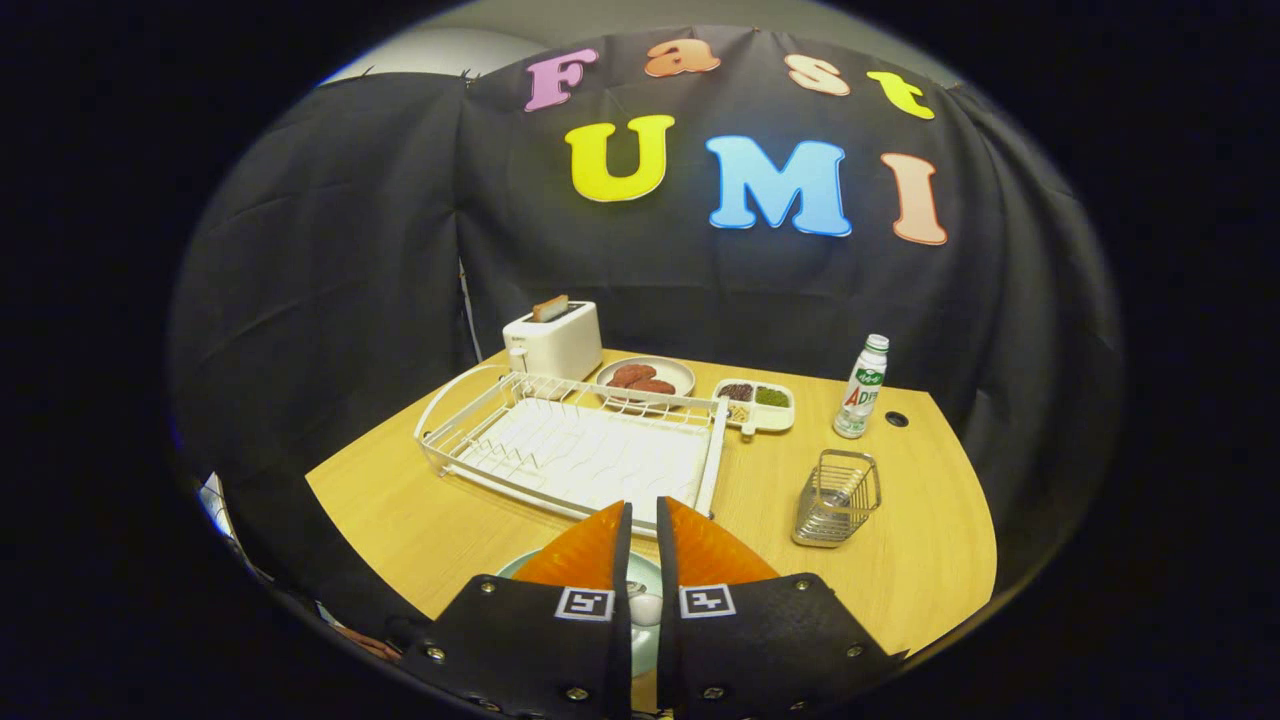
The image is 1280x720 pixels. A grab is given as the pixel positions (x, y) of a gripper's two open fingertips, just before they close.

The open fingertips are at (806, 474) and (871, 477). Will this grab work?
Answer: Yes

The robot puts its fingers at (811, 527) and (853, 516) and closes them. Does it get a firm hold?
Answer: No

